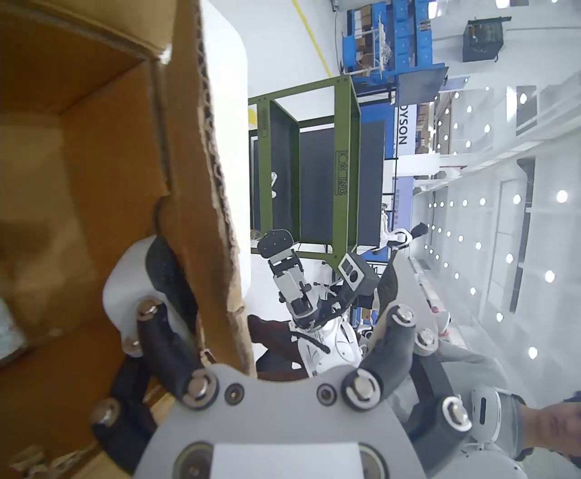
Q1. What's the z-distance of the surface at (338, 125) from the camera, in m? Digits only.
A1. 0.772

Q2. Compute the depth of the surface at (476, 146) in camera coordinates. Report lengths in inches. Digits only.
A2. 176.3

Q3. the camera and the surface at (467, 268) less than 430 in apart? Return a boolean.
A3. True

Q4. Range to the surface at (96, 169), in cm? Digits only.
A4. 17.0

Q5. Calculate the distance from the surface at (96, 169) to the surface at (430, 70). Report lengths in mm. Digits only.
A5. 5181

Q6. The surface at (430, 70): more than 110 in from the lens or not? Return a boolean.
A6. True

